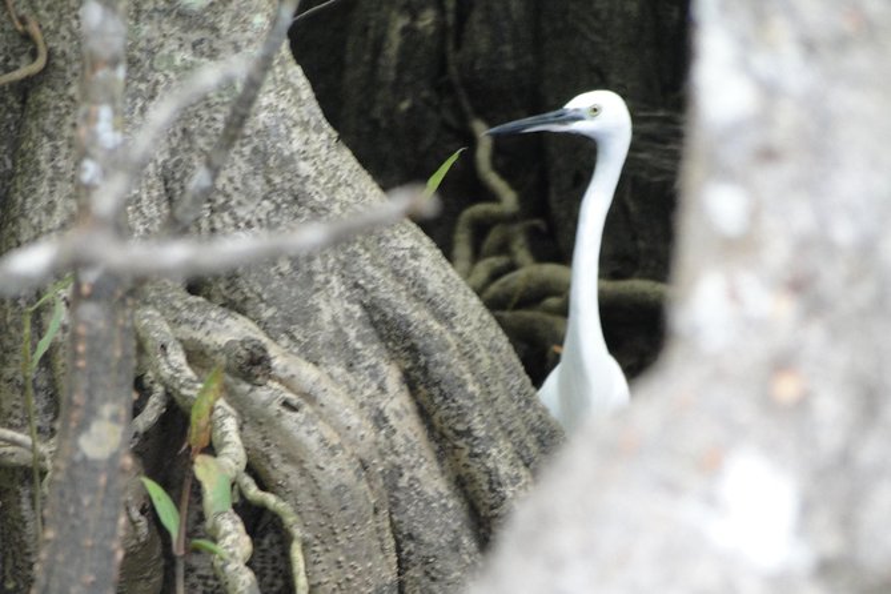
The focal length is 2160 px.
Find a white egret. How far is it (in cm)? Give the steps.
Position in the image: (582, 328)
Edge pixels: (572, 429), (588, 93)
Apparent span = sqrt((588 - 572)**2 + (429 - 93)**2) = 336 px
Real span ~ 29.0 cm
Distance from the camera = focal length * real span / apparent span = 2160 * 29.0 / 336 = 186.4 cm
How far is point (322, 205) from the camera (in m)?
1.502
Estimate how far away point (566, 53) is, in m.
2.184
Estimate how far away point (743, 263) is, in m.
0.943
